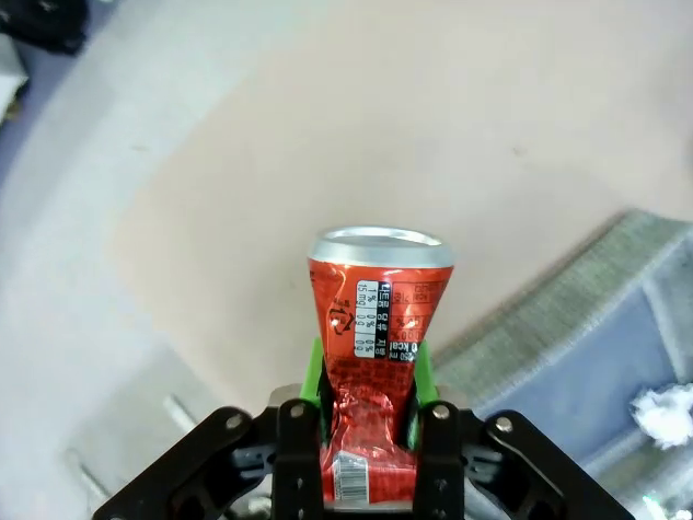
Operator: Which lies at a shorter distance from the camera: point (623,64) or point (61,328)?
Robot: point (623,64)
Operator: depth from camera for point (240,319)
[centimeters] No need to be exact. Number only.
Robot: 32
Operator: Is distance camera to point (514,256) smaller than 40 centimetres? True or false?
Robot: True.
